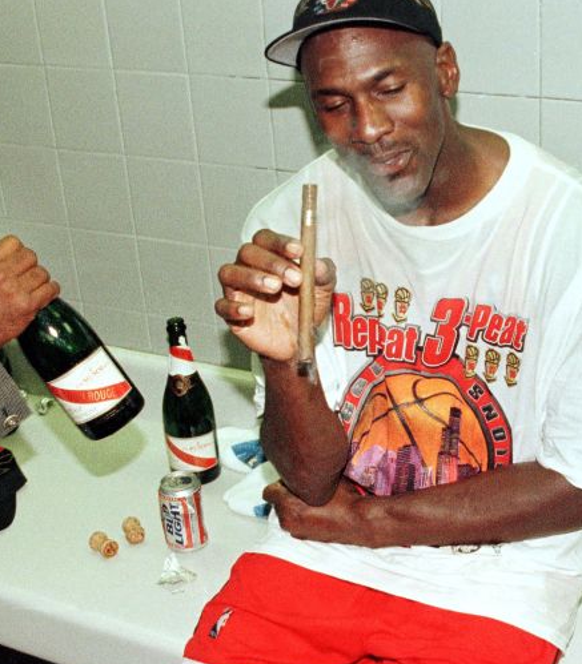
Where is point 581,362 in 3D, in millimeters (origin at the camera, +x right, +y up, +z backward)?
(389, -41, -1525)

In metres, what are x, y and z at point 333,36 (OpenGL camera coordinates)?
(0.06, 0.39, -1.51)

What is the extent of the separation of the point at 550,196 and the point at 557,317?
17 cm

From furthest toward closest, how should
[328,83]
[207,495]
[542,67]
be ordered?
[207,495], [542,67], [328,83]

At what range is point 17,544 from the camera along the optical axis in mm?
2132

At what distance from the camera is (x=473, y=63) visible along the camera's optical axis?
194cm

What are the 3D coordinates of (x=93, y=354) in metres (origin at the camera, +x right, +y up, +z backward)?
(-0.32, -0.04, -1.87)

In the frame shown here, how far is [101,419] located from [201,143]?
70cm

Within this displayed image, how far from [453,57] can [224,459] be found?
41.7 inches

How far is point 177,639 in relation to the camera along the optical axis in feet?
5.97

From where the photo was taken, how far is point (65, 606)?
193 cm

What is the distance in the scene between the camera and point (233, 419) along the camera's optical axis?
248cm

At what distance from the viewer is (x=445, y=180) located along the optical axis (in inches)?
62.8

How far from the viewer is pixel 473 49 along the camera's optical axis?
1.92m

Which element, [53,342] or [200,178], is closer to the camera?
[53,342]

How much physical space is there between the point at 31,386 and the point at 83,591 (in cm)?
90

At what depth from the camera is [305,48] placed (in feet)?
5.11

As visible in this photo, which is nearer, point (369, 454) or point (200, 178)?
point (369, 454)

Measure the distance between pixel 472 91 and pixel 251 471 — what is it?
0.86m

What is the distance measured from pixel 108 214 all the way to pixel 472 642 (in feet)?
4.38

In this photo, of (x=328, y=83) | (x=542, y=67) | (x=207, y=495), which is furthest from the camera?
(x=207, y=495)

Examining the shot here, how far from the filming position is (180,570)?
1974 mm
